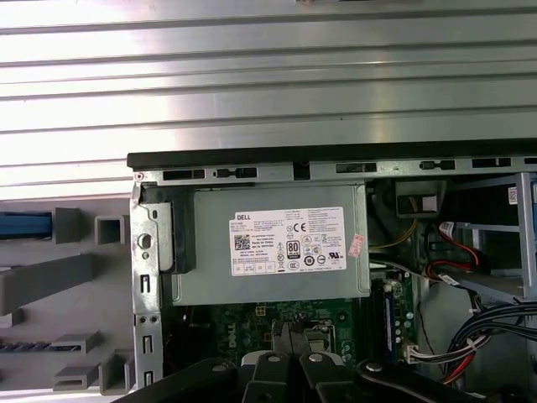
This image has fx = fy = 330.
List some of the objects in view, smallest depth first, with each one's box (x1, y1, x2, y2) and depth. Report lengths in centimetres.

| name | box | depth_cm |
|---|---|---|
| blue plastic part | [0, 212, 52, 239] | 28.2 |
| black cable bundle | [445, 302, 537, 381] | 30.9 |
| blue plastic part | [384, 292, 397, 362] | 33.7 |
| green circuit board | [211, 299, 356, 366] | 35.6 |
| green circuit board | [393, 276, 417, 361] | 35.7 |

